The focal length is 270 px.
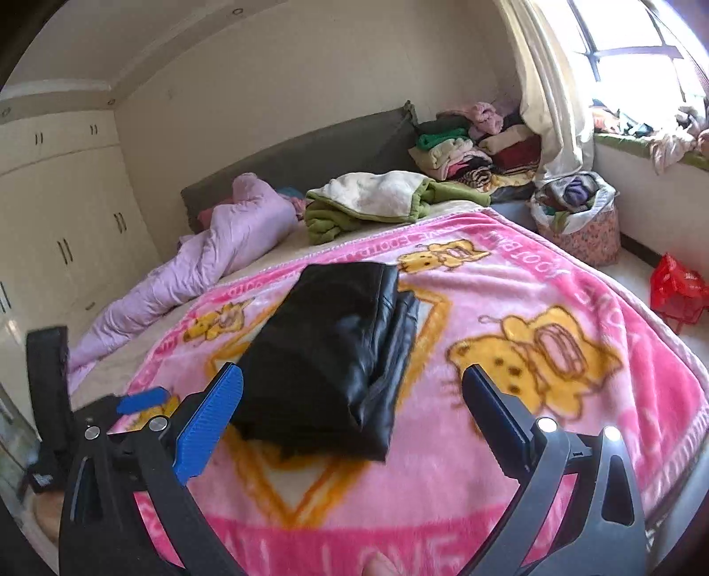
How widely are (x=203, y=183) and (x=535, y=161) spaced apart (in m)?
2.682

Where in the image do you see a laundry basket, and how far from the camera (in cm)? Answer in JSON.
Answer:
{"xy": [581, 217], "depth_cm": 97.3}

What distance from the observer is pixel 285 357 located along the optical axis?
276mm

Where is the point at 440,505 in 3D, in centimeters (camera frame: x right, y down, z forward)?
(7.6, 18.6, 17.4)

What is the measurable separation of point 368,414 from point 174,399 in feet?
1.336

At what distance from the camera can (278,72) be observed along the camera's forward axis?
5.780ft

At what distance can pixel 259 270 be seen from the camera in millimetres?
1028

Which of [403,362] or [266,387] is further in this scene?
[403,362]

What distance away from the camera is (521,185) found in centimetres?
136.6

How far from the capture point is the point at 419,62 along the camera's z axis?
5.545ft

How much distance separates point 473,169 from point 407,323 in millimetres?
1509

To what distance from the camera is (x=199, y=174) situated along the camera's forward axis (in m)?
2.151

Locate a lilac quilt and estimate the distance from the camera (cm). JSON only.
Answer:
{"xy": [213, 257], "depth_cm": 101.0}

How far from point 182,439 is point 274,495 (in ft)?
0.774

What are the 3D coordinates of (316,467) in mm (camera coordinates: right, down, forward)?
(-38, 186, 243)

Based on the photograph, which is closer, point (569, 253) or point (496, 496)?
point (496, 496)

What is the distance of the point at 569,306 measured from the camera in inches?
12.07

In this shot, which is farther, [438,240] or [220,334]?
[438,240]

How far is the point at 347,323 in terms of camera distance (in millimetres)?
301
